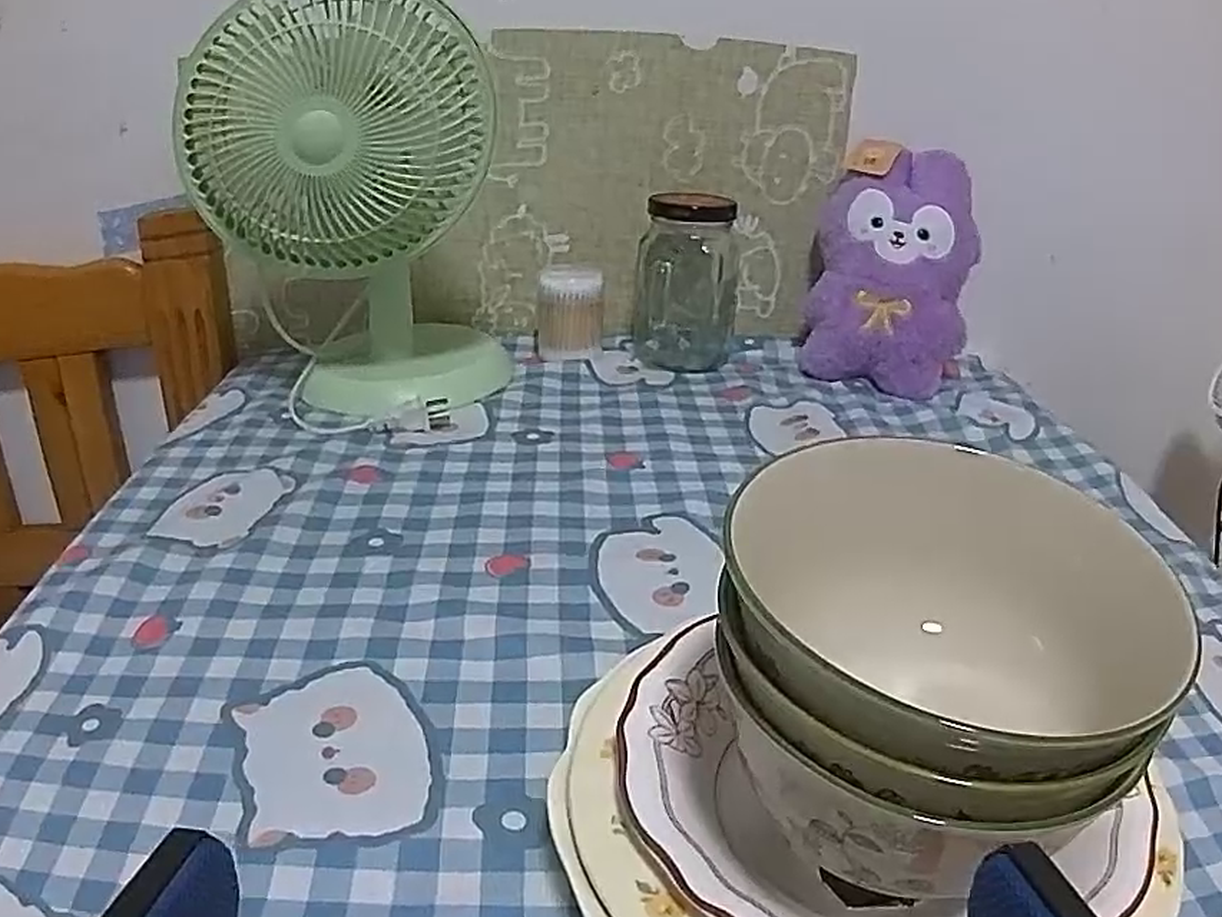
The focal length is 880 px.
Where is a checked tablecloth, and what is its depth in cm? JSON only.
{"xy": [374, 616], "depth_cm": 40.9}
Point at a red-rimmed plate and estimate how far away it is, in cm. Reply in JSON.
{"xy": [689, 803], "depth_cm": 25.8}
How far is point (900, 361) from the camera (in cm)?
67.1
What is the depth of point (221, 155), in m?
0.48
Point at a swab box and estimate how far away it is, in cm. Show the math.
Pixel: (568, 311)
Edge pixels: (568, 265), (568, 358)
Size in the image = 358 - 265 = 93 px
True size ≈ 7.8 cm
Distance from the camera = focal length · true size / size in the image = 880 · 7.8 / 93 = 73.8 cm
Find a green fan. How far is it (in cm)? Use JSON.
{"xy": [338, 158], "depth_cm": 48.2}
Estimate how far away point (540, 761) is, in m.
0.33
